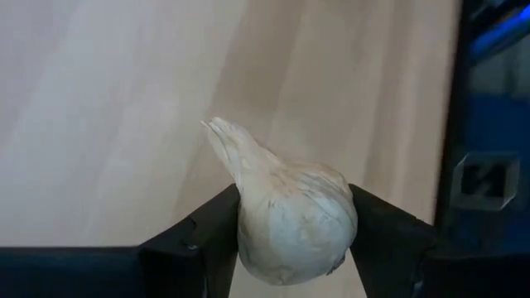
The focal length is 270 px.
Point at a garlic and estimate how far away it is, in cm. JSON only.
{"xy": [296, 224], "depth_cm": 8.1}
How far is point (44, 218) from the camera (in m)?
0.145
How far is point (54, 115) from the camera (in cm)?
15.1
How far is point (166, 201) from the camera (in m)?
0.168
